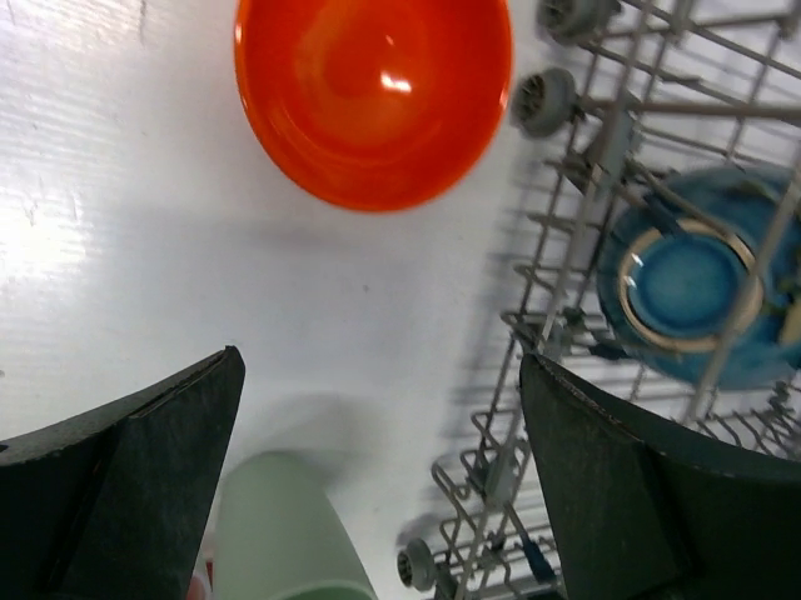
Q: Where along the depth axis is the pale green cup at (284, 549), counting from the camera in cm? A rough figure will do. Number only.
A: 23
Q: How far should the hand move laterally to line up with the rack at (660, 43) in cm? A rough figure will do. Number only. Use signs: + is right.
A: 16
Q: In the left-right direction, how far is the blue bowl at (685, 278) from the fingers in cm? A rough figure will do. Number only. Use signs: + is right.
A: 14
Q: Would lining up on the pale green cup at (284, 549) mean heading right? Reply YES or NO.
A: NO
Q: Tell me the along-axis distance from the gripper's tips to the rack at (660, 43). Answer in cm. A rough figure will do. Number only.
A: 22
